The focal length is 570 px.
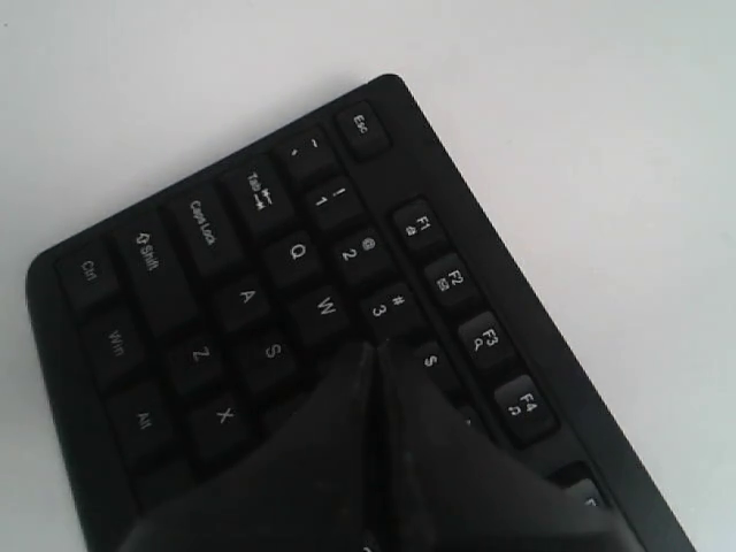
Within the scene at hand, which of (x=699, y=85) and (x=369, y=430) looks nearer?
(x=369, y=430)

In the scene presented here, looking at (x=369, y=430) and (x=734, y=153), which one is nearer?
(x=369, y=430)

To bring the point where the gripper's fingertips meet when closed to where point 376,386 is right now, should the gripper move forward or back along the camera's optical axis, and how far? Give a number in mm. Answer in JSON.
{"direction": "back", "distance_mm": 22}

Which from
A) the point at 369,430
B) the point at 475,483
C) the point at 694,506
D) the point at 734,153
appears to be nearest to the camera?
the point at 475,483

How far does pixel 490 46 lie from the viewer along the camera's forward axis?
20.0cm

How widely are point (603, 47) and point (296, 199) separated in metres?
0.118

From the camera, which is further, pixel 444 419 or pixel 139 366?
pixel 139 366

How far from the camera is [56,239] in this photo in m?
0.194

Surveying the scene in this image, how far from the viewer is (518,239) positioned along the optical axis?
18.1cm

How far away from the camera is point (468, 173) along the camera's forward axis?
0.188 meters

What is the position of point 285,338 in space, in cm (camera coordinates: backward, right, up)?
(-16.2, -2.3, -2.4)

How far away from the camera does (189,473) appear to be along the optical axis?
0.154 m

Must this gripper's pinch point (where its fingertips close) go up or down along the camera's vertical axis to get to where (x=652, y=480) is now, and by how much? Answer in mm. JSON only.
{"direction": "down", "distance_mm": 23}

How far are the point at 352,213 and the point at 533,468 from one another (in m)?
0.085

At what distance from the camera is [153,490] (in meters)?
0.155

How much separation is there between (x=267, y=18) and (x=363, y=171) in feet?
0.263

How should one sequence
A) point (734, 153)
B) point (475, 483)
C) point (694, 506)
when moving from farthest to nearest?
point (734, 153)
point (694, 506)
point (475, 483)

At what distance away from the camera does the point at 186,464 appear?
0.509 feet

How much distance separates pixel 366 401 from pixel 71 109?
177mm

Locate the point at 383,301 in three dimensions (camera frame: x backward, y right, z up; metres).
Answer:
(-0.161, 0.005, -0.014)

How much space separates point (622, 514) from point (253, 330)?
107 mm

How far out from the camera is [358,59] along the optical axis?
8.00 inches

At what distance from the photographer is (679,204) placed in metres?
0.179

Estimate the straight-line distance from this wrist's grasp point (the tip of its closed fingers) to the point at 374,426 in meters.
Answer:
0.020

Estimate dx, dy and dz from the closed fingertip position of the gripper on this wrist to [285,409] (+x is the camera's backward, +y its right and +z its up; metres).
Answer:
(-0.036, -0.024, -0.009)

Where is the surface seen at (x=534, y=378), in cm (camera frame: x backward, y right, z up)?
(-15.2, 4.5, -3.3)

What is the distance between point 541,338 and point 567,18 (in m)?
0.117
